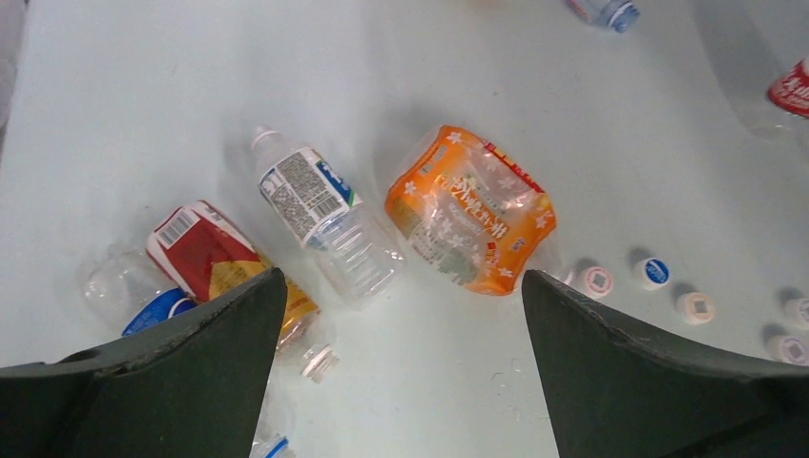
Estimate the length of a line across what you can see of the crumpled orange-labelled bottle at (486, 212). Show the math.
True span ≈ 12.3 cm
Edge pixels: (437, 270), (523, 170)
Apparent span = √((523 − 437)² + (270 − 170)²) = 132 px
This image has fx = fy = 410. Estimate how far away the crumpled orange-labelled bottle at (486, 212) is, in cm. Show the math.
Distance = focal length × true span / apparent span = 410 × 12.3 / 132 = 38.2 cm
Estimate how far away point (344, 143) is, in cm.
43.8
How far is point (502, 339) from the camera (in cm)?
37.9
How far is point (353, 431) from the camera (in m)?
0.346
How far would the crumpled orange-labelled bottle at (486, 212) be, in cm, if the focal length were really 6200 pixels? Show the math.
Distance = focal length × true span / apparent span = 6200 × 12.3 / 132 = 577.7 cm
